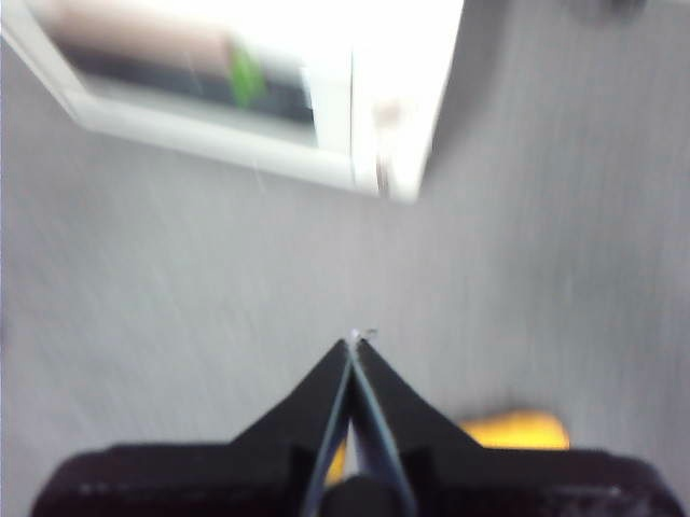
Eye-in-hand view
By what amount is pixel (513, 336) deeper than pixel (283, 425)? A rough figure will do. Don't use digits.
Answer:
thirty-eight centimetres
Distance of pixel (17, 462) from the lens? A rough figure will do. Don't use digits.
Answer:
forty-two centimetres
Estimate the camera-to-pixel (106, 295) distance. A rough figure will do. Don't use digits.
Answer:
forty-seven centimetres
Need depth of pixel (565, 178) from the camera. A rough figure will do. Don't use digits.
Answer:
fifty-two centimetres
